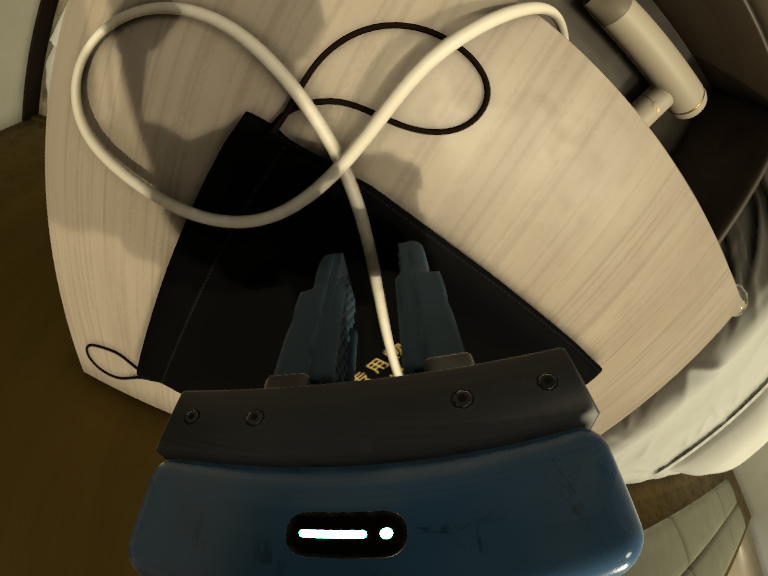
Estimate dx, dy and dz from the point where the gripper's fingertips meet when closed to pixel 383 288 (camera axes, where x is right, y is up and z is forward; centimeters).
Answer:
(0.4, -0.7, 2.3)

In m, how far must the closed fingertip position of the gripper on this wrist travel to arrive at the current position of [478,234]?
0.056

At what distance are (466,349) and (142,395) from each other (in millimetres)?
305

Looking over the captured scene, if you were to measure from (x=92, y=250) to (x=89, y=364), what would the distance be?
16.1 centimetres

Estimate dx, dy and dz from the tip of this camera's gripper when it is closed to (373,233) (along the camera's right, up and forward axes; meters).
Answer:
(-0.001, 0.019, 0.002)

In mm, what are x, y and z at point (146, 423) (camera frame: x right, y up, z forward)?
(-237, -135, 247)

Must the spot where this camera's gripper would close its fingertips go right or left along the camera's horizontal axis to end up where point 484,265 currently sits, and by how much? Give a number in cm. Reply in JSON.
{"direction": "right", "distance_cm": 5.8}

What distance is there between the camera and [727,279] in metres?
0.183

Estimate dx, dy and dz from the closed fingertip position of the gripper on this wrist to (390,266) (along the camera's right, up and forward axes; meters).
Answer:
(0.007, 0.004, 0.014)

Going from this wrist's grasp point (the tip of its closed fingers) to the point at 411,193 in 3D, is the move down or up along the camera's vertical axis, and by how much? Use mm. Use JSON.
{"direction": "up", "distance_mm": 37}

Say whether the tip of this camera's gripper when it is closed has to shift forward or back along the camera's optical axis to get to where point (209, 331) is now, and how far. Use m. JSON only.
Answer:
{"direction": "forward", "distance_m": 0.040}

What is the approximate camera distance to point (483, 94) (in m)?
0.118

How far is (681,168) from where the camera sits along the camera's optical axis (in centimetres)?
28.4

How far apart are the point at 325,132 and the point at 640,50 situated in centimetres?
34.5

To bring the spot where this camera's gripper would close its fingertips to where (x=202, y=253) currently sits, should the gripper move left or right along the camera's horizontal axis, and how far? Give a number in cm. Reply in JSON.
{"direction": "left", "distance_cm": 8.9}

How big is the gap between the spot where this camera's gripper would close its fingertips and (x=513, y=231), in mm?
75

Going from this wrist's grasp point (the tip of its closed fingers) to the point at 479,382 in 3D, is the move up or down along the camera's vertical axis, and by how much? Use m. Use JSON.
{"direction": "down", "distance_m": 0.026}

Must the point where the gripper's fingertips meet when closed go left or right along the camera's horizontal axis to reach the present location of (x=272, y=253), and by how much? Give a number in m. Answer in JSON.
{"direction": "left", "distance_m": 0.053}

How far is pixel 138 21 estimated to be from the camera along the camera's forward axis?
0.273 feet

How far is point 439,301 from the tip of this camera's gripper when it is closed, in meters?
0.056
